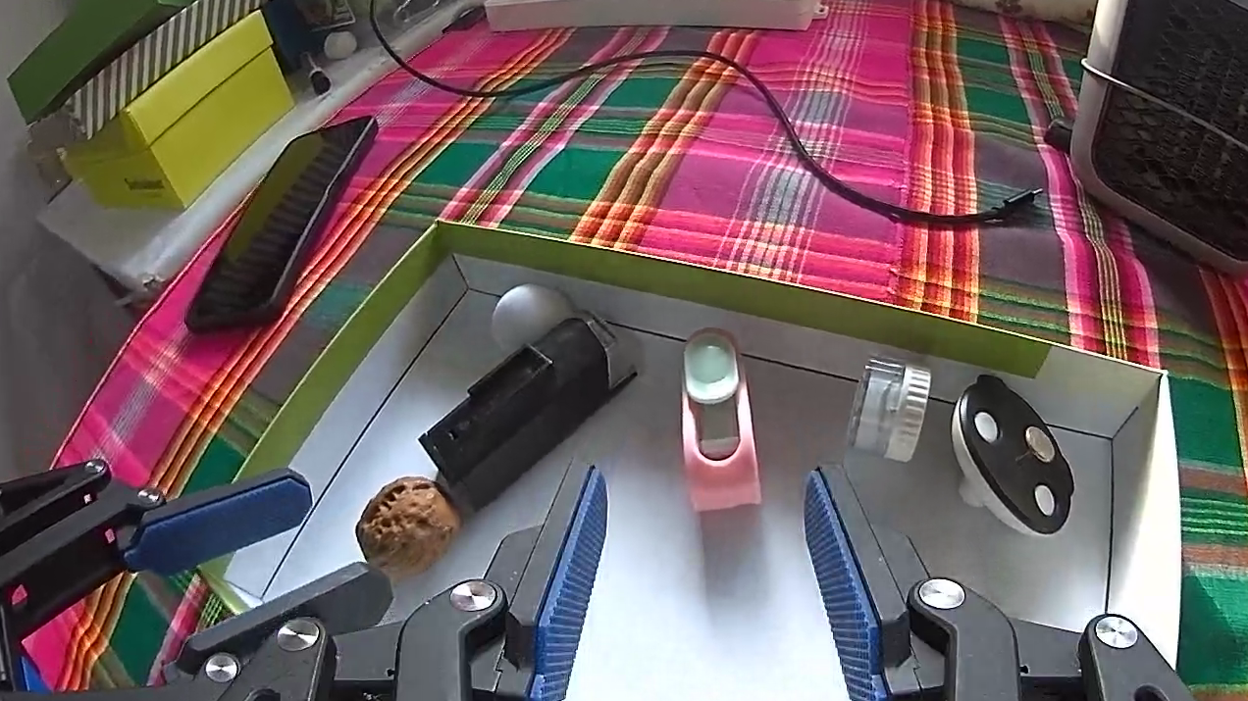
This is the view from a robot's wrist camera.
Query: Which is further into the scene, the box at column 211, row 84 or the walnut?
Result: box
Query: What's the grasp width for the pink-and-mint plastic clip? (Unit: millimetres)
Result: 17
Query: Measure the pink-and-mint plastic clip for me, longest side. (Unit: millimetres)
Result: 49
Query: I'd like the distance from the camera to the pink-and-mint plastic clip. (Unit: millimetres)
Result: 152
